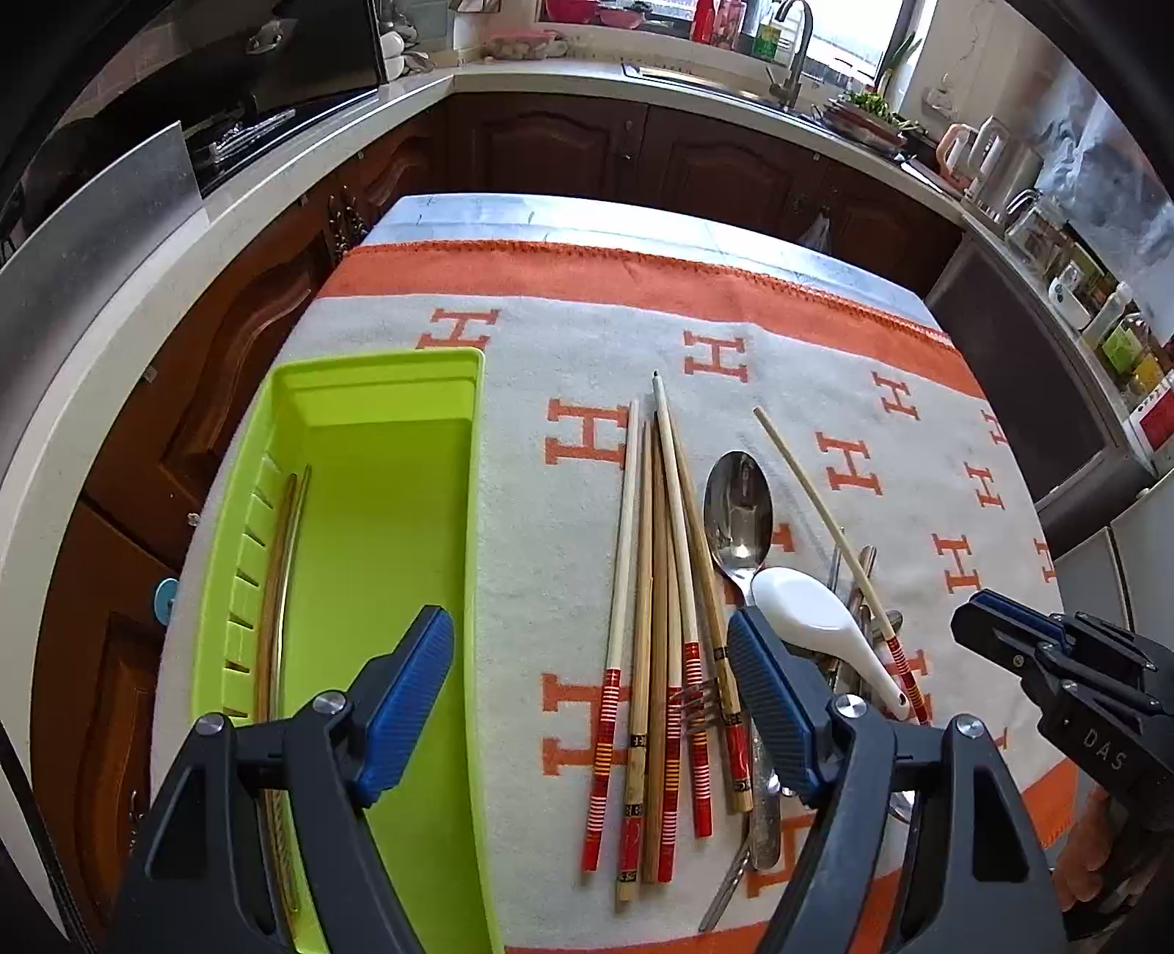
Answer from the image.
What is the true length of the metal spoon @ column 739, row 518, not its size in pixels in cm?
~6.9 cm.

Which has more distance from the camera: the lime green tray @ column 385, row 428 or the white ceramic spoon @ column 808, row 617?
The lime green tray.

